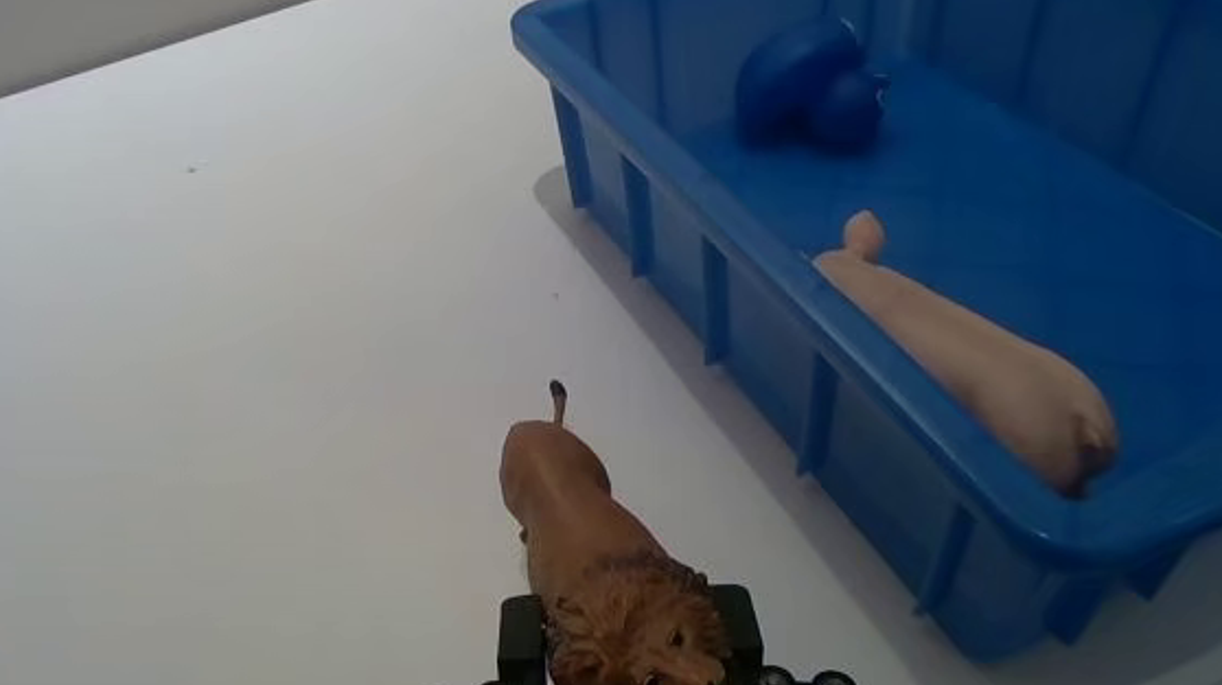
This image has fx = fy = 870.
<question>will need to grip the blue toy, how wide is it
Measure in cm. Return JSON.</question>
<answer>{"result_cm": 5.1}</answer>
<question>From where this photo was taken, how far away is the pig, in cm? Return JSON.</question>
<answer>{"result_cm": 17.8}</answer>
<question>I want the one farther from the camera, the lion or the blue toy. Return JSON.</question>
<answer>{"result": "blue toy"}</answer>
